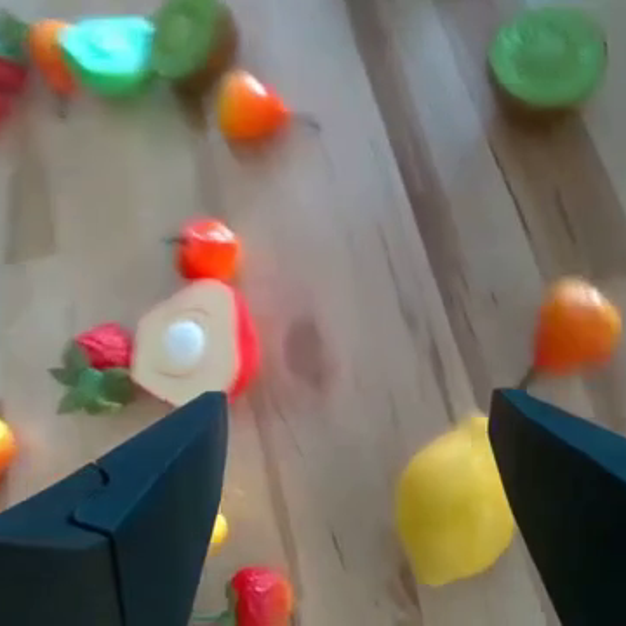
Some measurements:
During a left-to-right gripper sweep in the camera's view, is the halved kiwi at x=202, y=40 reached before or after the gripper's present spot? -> Before
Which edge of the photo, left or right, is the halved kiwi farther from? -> Right
